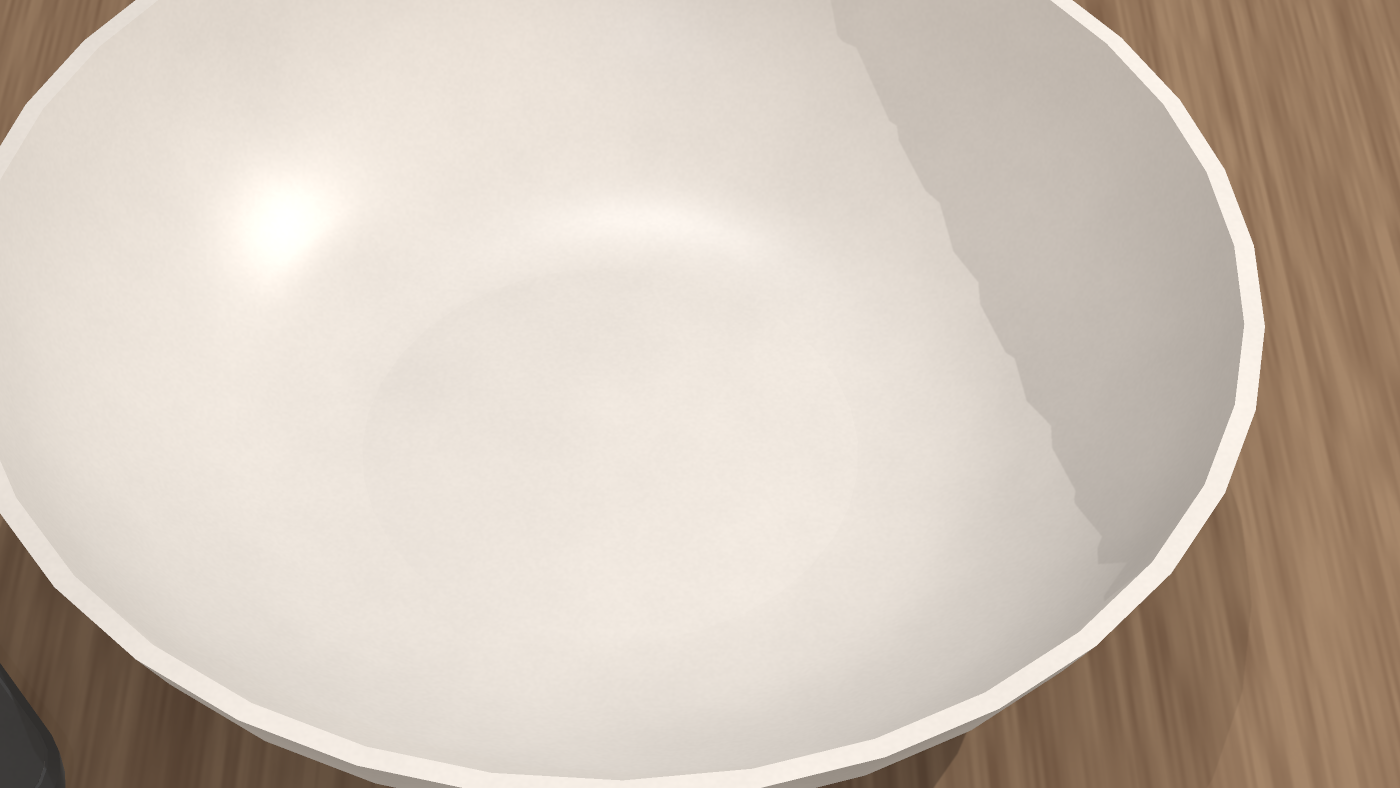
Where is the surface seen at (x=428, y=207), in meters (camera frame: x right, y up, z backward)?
(-0.047, 0.032, -0.442)

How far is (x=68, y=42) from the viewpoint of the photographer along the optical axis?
0.482 meters

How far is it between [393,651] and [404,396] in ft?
0.174

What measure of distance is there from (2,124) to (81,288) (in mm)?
81

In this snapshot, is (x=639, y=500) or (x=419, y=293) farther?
(x=419, y=293)

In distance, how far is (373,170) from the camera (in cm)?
44.0

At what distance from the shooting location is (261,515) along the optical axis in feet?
1.301

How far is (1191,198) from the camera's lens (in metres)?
0.398

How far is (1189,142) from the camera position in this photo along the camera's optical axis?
0.400 m

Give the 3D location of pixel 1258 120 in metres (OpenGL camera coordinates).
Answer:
(0.104, 0.051, -0.476)

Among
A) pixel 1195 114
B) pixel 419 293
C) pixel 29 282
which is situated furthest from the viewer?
pixel 1195 114

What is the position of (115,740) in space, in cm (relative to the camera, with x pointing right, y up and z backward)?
(-8.6, -5.1, -37.7)

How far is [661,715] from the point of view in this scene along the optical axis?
0.374 meters

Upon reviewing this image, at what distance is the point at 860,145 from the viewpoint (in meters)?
0.443

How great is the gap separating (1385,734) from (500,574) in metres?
0.136

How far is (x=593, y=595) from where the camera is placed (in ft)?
1.288

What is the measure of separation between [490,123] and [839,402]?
0.268 ft

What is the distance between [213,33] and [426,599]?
10.5 centimetres

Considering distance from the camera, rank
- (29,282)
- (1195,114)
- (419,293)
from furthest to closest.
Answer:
(1195,114)
(419,293)
(29,282)

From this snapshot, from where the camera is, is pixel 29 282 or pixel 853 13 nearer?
pixel 29 282

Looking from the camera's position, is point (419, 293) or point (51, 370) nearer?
point (51, 370)

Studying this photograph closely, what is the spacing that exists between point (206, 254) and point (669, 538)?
0.298 ft

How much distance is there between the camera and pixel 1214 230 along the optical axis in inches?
15.38
